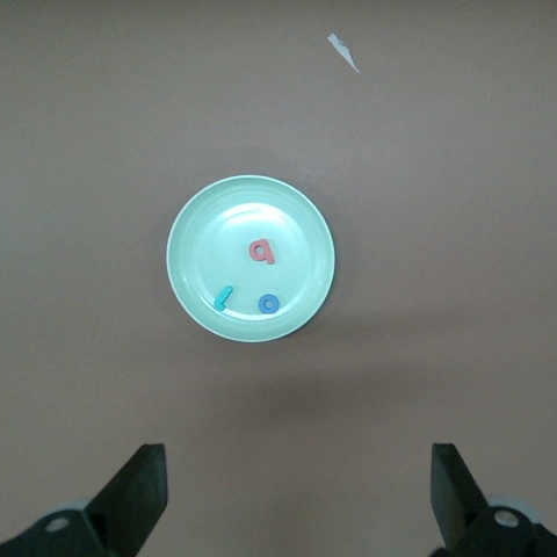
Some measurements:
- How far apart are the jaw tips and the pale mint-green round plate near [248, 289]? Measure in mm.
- roughly 405mm
